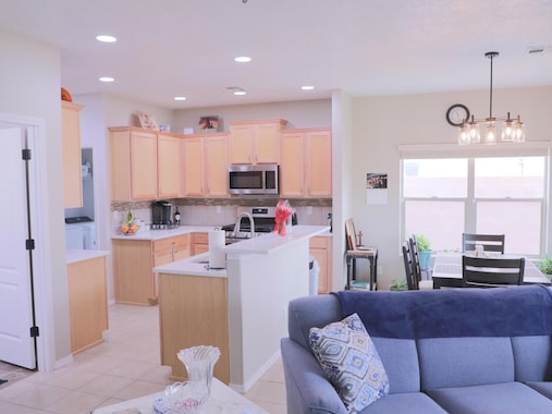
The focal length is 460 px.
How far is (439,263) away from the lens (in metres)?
4.83

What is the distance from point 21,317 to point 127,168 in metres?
2.55

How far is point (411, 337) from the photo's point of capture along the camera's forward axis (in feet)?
8.74

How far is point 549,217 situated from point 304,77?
3538 mm

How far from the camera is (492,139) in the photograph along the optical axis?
412 centimetres

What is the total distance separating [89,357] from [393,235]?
4.16 m

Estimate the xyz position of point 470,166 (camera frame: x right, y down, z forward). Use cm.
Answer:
(256, -54, 620)

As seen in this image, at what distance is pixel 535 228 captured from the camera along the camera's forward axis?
19.8 feet

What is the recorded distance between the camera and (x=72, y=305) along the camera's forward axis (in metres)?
4.12

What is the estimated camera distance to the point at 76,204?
4.26 metres

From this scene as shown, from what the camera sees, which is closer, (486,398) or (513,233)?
(486,398)

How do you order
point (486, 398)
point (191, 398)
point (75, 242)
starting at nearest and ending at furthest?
point (191, 398) < point (486, 398) < point (75, 242)

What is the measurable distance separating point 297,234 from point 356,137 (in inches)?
105

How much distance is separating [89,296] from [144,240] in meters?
1.54

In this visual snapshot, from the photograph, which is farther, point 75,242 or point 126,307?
point 75,242

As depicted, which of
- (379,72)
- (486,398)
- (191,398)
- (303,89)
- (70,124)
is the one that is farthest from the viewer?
(303,89)

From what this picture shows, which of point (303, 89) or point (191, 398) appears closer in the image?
point (191, 398)

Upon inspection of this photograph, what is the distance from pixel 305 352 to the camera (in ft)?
8.44

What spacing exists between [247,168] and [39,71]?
325 cm

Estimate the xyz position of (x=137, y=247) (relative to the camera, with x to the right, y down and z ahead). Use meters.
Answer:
(-1.76, 0.52, 5.85)

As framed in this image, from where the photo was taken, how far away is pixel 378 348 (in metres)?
2.60

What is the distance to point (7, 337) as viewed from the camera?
12.9 feet

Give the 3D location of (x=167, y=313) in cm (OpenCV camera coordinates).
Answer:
(-87, 85, 366)
